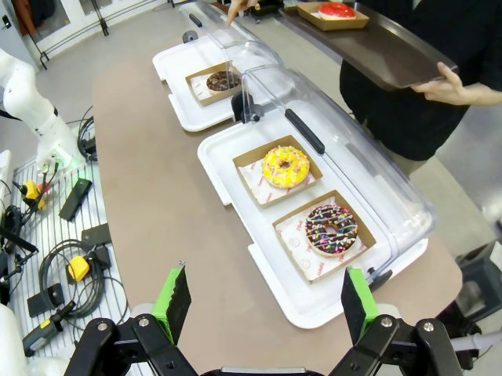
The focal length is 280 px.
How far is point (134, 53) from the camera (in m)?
2.567
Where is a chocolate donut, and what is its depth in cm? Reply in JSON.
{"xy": [220, 81], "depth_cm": 73.9}
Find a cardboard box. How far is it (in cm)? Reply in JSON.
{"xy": [248, 164], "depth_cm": 60.4}
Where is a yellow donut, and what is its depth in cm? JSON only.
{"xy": [286, 164], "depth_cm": 56.7}
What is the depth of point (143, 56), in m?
0.935
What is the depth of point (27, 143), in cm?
209.4
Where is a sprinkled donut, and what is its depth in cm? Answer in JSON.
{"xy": [330, 244], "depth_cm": 46.3}
